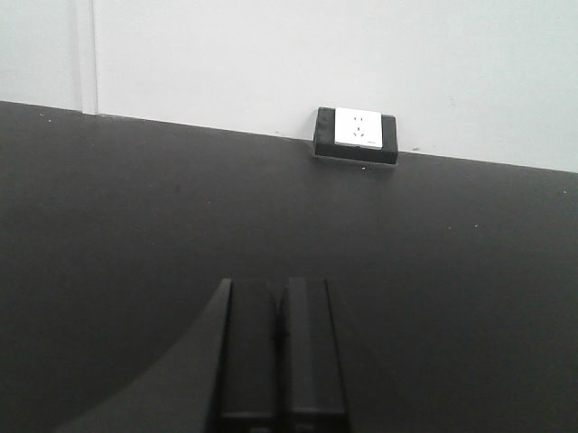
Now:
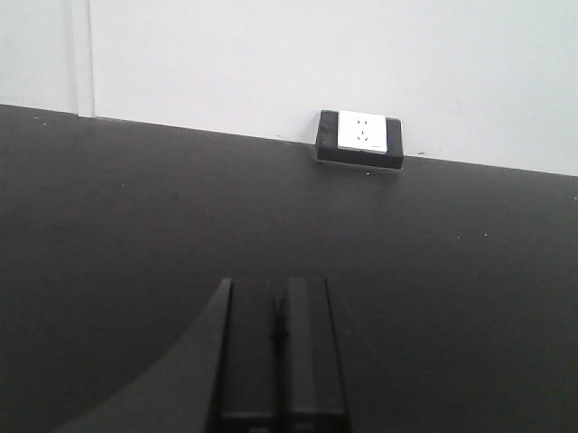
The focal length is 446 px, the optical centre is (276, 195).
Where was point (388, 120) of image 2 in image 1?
[383, 117]
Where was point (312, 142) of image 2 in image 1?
[310, 138]
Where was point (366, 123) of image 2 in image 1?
[362, 119]
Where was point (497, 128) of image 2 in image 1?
[489, 125]
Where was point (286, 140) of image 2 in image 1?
[285, 136]
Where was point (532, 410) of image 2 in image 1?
[514, 384]
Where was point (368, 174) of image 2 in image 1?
[363, 169]
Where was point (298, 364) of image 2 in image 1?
on the gripper
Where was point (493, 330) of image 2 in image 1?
[480, 312]
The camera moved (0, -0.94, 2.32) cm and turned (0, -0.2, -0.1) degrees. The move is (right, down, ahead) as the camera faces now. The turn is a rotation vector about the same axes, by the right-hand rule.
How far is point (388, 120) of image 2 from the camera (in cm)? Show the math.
In image 1: (383, 117)
Lens distortion: small
Without the rotation = (383, 117) rotated by (0, 0.2, 0.1) degrees = (385, 117)
Parallax in x = 385 - 388 = -3 px, too small to triangulate
Depth by eye ≈ 81.8 cm
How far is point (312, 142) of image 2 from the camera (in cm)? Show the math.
In image 1: (310, 138)
Lens distortion: small
Without the rotation = (310, 138) rotated by (0, 0.2, 0.1) degrees = (312, 138)
Parallax in y = 138 - 142 = -4 px, too small to triangulate
Depth by eye ≈ 85.9 cm
